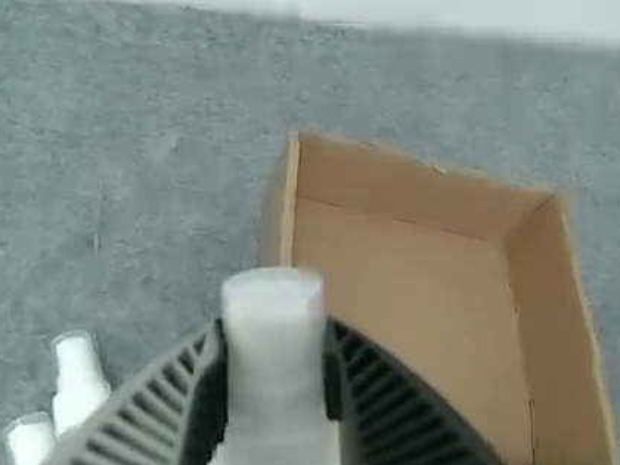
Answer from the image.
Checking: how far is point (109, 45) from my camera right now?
43.6 cm
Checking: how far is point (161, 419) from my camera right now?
10.0 cm
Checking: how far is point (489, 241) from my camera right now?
40.8 cm
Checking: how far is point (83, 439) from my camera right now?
9.6 cm
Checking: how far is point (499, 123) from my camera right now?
50.3 cm
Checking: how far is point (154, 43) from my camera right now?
44.8 cm
